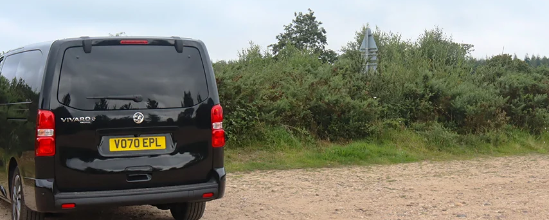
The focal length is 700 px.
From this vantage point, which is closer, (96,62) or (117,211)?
(96,62)

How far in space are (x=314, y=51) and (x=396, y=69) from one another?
6.08m

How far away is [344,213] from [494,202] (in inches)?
77.7

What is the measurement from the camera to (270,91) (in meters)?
14.5

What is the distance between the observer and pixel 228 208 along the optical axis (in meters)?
8.25

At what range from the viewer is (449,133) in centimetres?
1487

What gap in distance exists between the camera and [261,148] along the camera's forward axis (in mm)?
13500

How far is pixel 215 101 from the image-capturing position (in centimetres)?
665

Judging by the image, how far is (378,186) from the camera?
1010 centimetres

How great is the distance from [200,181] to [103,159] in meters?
0.93

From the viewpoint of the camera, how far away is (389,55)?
869 inches

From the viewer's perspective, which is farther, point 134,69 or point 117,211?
point 117,211

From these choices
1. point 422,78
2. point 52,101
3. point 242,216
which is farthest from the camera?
point 422,78

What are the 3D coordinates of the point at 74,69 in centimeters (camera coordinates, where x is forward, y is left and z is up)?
(618, 178, 36)

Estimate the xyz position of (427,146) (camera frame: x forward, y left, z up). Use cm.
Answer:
(1456, -318, -75)

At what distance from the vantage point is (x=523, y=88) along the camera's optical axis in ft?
55.7

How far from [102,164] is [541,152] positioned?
37.4ft

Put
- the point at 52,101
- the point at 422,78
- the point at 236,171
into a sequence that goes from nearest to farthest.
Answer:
the point at 52,101 → the point at 236,171 → the point at 422,78

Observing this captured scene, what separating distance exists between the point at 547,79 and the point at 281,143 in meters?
7.77

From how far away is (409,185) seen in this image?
1012 centimetres

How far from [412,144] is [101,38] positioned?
9.41m

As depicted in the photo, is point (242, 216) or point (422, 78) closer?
point (242, 216)

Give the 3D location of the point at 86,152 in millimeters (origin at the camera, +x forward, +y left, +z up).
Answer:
(6119, 1655, -376)
